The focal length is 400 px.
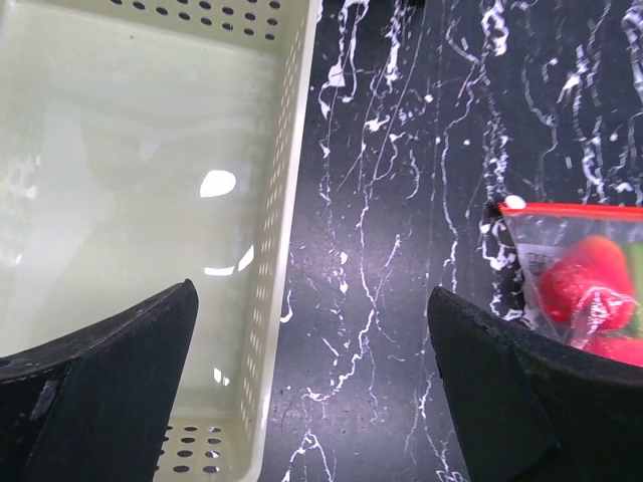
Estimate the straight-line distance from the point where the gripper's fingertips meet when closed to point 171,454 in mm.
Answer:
134

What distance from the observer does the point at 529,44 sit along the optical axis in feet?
1.157

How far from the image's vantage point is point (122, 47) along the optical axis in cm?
27.6

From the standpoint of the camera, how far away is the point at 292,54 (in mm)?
254

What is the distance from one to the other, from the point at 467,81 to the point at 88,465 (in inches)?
14.23

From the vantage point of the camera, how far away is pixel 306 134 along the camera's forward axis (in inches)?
11.83

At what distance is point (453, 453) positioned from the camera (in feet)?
0.979

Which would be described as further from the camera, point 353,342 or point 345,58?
point 345,58

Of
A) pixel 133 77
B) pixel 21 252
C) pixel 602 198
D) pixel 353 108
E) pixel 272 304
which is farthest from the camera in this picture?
pixel 602 198

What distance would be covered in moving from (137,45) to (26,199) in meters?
0.130

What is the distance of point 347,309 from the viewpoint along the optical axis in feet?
0.961

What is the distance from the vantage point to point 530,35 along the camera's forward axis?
354 millimetres

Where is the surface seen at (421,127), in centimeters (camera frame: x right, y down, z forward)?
(8.8, -9.5, 32.1)

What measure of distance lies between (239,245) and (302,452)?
15.3 cm

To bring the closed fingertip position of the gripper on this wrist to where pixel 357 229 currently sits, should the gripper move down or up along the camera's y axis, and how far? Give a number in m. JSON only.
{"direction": "up", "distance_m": 0.030}

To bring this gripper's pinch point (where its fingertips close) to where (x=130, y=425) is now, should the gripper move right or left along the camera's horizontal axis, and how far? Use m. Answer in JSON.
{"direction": "left", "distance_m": 0.044}

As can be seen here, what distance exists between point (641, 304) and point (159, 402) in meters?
0.337

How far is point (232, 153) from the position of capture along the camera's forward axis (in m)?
0.286

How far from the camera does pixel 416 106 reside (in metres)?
0.322

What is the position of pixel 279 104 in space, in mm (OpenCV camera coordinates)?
(-26, -103, 292)

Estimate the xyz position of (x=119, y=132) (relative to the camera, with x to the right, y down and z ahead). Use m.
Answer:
(-0.135, -0.077, 0.270)

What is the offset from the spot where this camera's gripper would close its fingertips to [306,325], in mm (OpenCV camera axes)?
(-4, 41, 136)

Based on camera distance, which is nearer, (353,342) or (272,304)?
(272,304)

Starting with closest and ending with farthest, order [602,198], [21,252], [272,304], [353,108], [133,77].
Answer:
[272,304] → [21,252] → [133,77] → [353,108] → [602,198]

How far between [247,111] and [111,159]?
0.101 metres

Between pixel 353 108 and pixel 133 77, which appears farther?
pixel 353 108

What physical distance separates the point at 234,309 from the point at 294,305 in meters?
0.043
